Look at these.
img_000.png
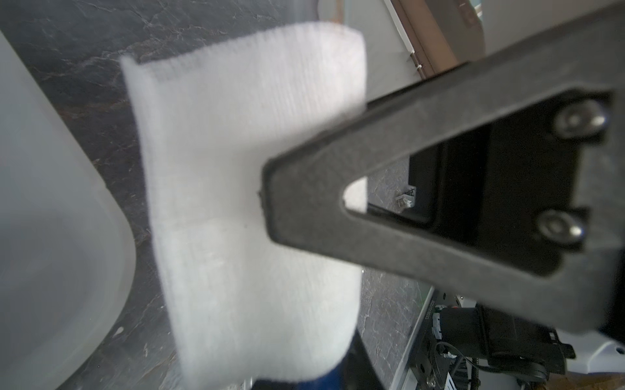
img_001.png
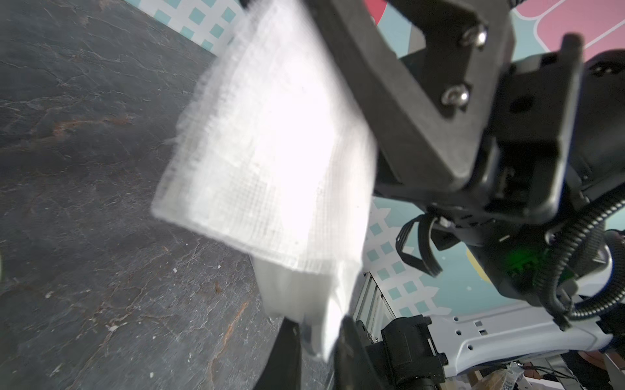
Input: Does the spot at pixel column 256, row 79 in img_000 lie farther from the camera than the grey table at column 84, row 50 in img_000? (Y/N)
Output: N
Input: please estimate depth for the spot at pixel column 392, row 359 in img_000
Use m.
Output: about 0.281 m
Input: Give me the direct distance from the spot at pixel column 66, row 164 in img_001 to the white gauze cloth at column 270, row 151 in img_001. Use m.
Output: about 0.264 m
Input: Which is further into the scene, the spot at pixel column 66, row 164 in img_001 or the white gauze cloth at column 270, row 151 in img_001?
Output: the spot at pixel column 66, row 164 in img_001
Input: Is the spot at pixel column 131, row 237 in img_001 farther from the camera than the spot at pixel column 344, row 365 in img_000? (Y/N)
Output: Y
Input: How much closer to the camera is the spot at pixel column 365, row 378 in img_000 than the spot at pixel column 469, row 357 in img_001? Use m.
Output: 0.242 m
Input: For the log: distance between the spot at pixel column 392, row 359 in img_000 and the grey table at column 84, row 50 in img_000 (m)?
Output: about 0.438 m
